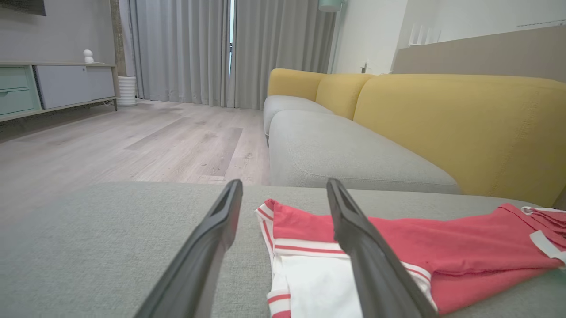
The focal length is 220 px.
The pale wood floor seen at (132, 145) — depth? 1501 mm
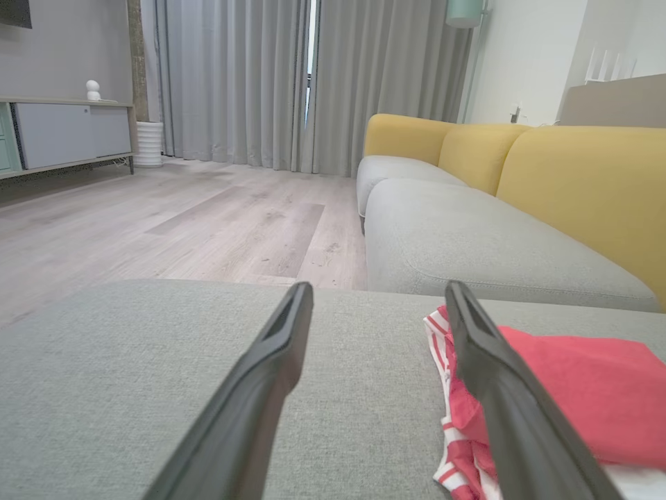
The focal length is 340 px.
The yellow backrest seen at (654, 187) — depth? 693 mm
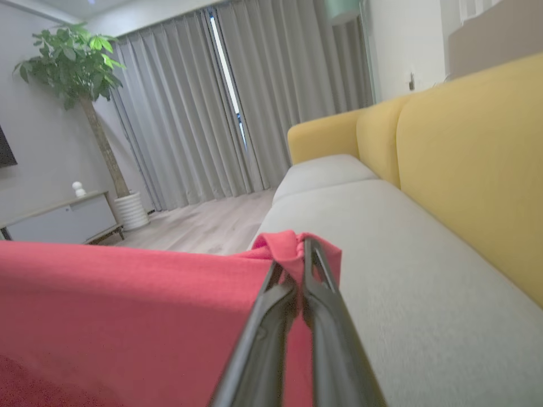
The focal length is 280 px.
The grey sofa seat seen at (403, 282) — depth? 435 mm
